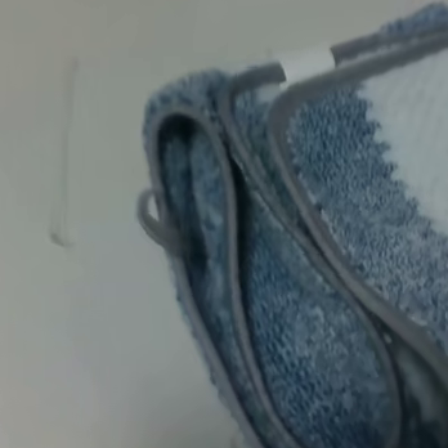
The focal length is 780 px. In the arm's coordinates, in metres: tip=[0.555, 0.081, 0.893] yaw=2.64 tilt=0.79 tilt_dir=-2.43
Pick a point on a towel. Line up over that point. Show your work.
Towel: pixel (379, 227)
Spot straight below the gripper: (85, 432)
Error right in the image ≈ 0.083 m
Error up in the image ≈ 0.064 m
Image right, in the arm's axes = (cos(yaw), sin(yaw)) = (cos(2.64), sin(2.64)) = (-0.877, 0.481)
Image up, in the arm's axes = (-sin(yaw), cos(yaw)) = (-0.481, -0.877)
Move = error right × image right + error up × image up = 0.083 × (-0.877, 0.481) + 0.064 × (-0.481, -0.877) = (-0.104, -0.016) m
New position = tip + move = (0.555, 0.081) + (-0.104, -0.016) = (0.451, 0.065) m
Length of the move = √((-0.104)² + (-0.016)²) = 0.105 m
Lined up before moving (within 0.02 m)? 0.105 ≥ 0.02, so no
